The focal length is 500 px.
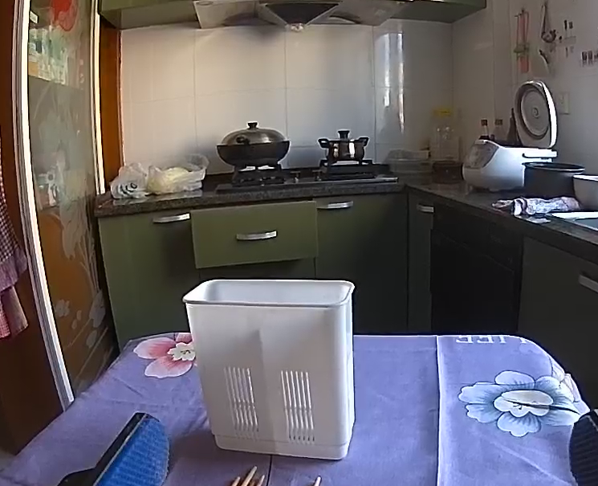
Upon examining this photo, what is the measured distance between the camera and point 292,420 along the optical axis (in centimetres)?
41.9

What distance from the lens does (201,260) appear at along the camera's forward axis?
1832 mm

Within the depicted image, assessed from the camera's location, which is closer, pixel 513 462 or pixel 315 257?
pixel 513 462

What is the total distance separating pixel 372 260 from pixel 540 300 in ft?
3.252

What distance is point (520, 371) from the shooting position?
0.548 meters

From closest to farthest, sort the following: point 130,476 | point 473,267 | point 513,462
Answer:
point 130,476
point 513,462
point 473,267

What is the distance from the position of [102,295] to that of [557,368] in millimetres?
1804

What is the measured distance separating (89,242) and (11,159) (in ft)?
2.100

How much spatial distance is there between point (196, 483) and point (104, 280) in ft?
5.797

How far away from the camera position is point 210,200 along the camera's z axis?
188.7cm

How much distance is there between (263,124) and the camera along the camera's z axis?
241.0cm

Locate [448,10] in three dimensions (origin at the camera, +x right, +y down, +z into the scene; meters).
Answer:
(0.696, -1.158, 2.169)

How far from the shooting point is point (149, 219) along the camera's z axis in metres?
1.880

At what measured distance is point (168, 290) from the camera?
1.955 m

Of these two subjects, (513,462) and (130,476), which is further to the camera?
(513,462)

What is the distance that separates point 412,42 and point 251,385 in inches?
95.24

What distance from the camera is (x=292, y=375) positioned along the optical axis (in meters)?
0.407

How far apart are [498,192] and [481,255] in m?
0.331

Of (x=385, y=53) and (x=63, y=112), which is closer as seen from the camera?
(x=63, y=112)

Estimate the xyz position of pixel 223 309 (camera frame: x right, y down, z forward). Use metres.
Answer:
(-0.063, 0.054, 0.406)

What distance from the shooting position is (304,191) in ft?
6.321

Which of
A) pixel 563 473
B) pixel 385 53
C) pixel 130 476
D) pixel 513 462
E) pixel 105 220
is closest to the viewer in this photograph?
pixel 130 476

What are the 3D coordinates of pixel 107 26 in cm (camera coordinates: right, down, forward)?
(-91.3, -101.2, 203.2)
